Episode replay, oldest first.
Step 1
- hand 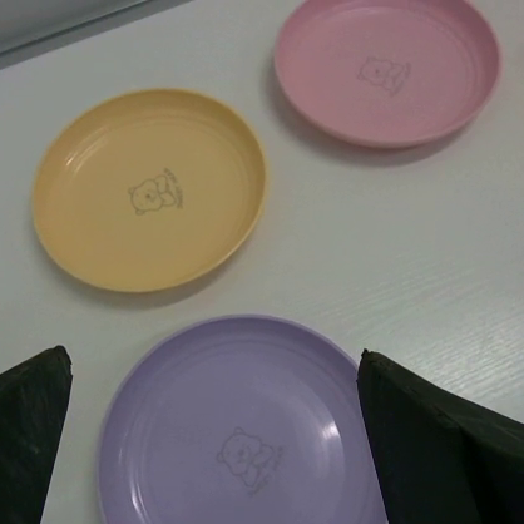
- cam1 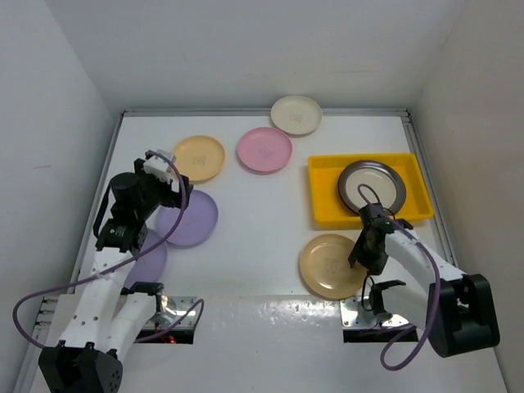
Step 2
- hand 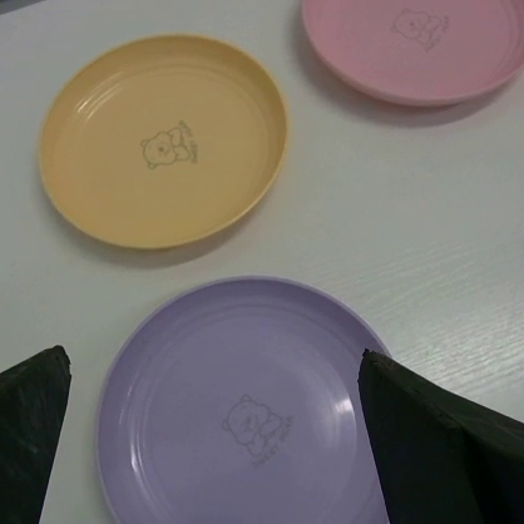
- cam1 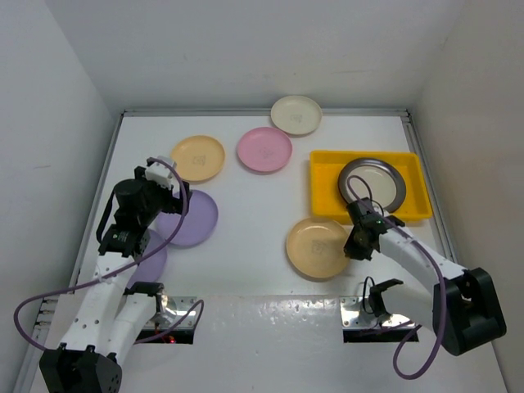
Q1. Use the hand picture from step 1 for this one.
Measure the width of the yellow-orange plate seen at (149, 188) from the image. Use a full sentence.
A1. The real width of the yellow-orange plate seen at (149, 188) is roughly 197mm.

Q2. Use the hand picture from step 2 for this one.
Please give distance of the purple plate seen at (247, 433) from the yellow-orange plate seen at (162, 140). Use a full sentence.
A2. Between the purple plate seen at (247, 433) and the yellow-orange plate seen at (162, 140), the distance is 242mm.

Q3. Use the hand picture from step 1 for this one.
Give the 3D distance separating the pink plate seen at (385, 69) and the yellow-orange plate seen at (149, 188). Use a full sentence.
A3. The yellow-orange plate seen at (149, 188) lies at a distance from the pink plate seen at (385, 69) of about 246mm.

